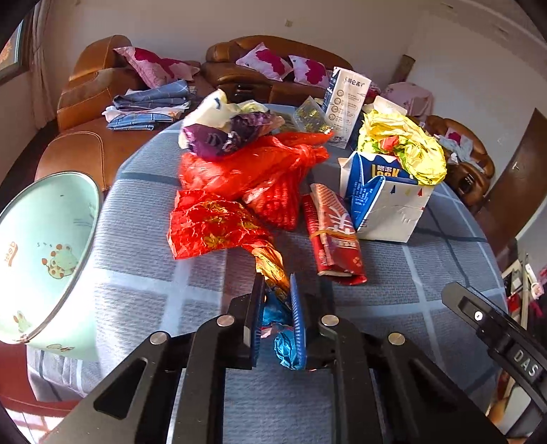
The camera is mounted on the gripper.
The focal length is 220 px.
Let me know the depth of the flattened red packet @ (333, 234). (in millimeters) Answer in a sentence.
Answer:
From where the picture was taken, the flattened red packet @ (333, 234) is about 170 mm away.
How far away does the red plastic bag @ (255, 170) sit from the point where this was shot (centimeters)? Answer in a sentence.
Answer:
The red plastic bag @ (255, 170) has a depth from the camera of 16.7 cm.
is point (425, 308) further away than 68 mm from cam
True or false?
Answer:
True.
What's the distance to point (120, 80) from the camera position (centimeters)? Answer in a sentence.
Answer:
Point (120, 80) appears at a camera distance of 76.6 cm.
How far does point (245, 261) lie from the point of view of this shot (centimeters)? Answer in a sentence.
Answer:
The range from the camera to point (245, 261) is 15.4 cm.
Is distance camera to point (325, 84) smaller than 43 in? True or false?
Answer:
False.
